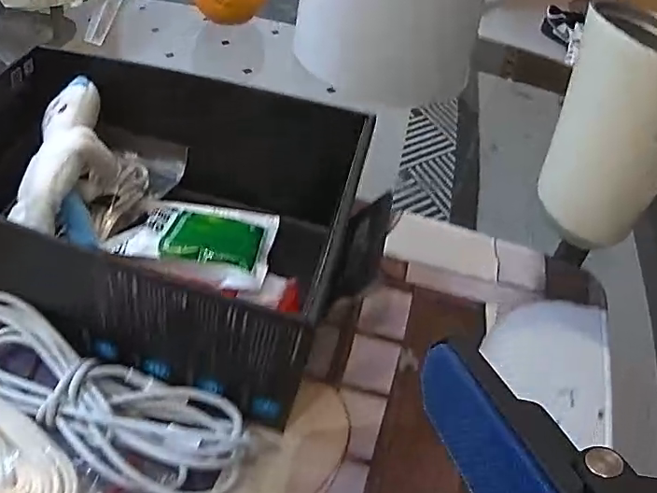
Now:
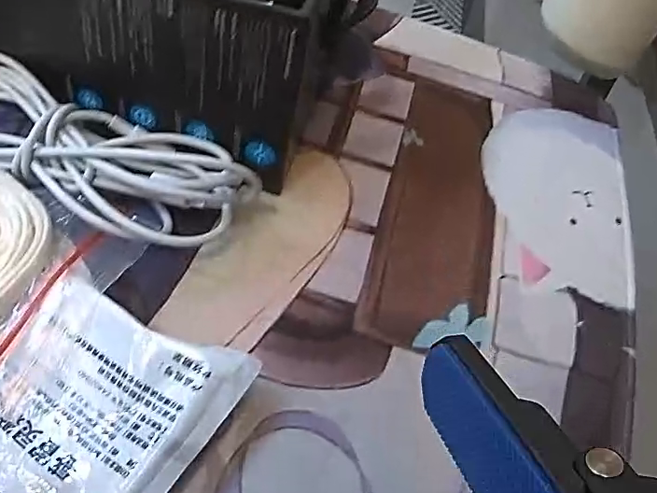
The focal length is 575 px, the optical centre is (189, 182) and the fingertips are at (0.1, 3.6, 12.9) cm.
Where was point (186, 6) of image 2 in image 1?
[199, 301]
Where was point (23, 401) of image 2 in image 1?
out of view
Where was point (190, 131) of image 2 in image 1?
[202, 385]
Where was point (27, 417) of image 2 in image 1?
out of view
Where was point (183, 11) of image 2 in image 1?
[196, 304]
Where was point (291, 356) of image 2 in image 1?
out of view
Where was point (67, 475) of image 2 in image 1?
out of view
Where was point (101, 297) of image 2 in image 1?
out of view
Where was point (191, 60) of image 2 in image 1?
[204, 334]
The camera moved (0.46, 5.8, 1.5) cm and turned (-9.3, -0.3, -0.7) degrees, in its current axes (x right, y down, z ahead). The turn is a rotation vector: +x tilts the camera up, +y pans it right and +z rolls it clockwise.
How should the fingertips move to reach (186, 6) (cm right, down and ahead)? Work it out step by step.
Match in image 1: (199, 301)
Lens distortion: small
With the camera's turn undone = (199, 301) rotated by (9.3, 0.3, 0.7) degrees = (201, 206)
Disparity in y = 206 - 6 = 200 px
Pixels from centre = 206 - 182 = 24 px
Depth = (focal length * move down - pixels from centre * move ahead) / disparity = (575 * 5.8 - 24 * 1.5) / 200 = (3335 - 36) / 200 = 3299 / 200 = 16.5 cm
Right of the camera ~ -0.1 cm
Down from the camera ~ -5.2 cm
Offset = (right, down, depth) - fingertips = (-0.1, -5.2, 16.5) - (0.1, 3.6, 12.9) = (-0.2, -8.8, 3.6) cm
Between the fingers? no
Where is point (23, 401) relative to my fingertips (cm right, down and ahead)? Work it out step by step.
Match in image 1: out of view, so can't triangulate
Depth by eye ~ 13.8 cm
Right of the camera ~ -4.3 cm
Down from the camera ~ 5.7 cm
Offset = (right, down, depth) - fingertips = (-4.3, 5.7, 13.8) - (0.1, 3.6, 12.9) = (-4.4, 2.1, 0.9) cm
Between the fingers? no
